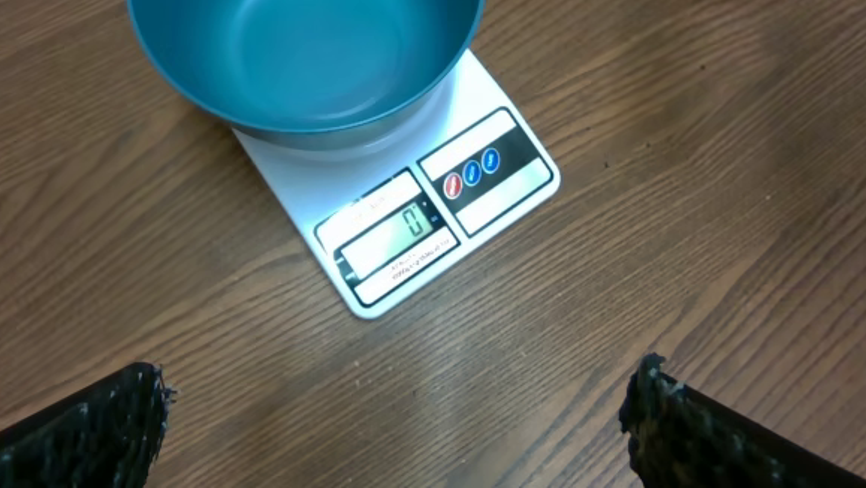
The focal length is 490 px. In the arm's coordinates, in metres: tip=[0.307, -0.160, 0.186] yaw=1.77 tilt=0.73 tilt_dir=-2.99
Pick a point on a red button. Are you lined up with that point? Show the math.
Red button: pixel (453, 181)
Where the gripper would land if it went straight down: (385, 369)
Error right in the image: about 0.038 m
Error up in the image: about 0.108 m
Image right, in the arm's axes = (cos(yaw), sin(yaw)) = (cos(1.77), sin(1.77)) = (-0.198, 0.980)
Image up, in the arm's axes = (-sin(yaw), cos(yaw)) = (-0.980, -0.198)
Move = error right * image right + error up * image up = 0.038 * (-0.198, 0.980) + 0.108 * (-0.980, -0.198) = (-0.113, 0.016) m
Target = tip + move = (0.307, -0.160) + (-0.113, 0.016) = (0.194, -0.144) m
Length of the move = sqrt((-0.113)^2 + 0.016^2) = 0.114 m
Lined up (within 0.02 m)? 0.114 >= 0.02, so no
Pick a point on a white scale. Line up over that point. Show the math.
White scale: pixel (397, 202)
Where the gripper would land if it went straight down: (385, 369)
Error right in the image: about 0.005 m
Error up in the image: about 0.094 m
Image right, in the arm's axes = (cos(yaw), sin(yaw)) = (cos(1.77), sin(1.77)) = (-0.198, 0.980)
Image up, in the arm's axes = (-sin(yaw), cos(yaw)) = (-0.980, -0.198)
Move = error right * image right + error up * image up = 0.005 * (-0.198, 0.980) + 0.094 * (-0.980, -0.198) = (-0.093, -0.014) m
Target = tip + move = (0.307, -0.160) + (-0.093, -0.014) = (0.214, -0.174) m
Length of the move = sqrt((-0.093)^2 + (-0.014)^2) = 0.094 m
Lined up to begin with (within 0.02 m)? 0.094 >= 0.02, so no
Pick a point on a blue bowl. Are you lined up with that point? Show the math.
Blue bowl: pixel (304, 38)
Where the gripper would land if it went straight down: (385, 369)
Error right in the image: about -0.052 m
Error up in the image: about 0.187 m
Image right, in the arm's axes = (cos(yaw), sin(yaw)) = (cos(1.77), sin(1.77)) = (-0.198, 0.980)
Image up, in the arm's axes = (-sin(yaw), cos(yaw)) = (-0.980, -0.198)
Move = error right * image right + error up * image up = -0.052 * (-0.198, 0.980) + 0.187 * (-0.980, -0.198) = (-0.173, -0.088) m
Target = tip + move = (0.307, -0.160) + (-0.173, -0.088) = (0.134, -0.248) m
Length of the move = sqrt((-0.173)^2 + (-0.088)^2) = 0.194 m
Lined up (within 0.02 m)? 0.194 >= 0.02, so no
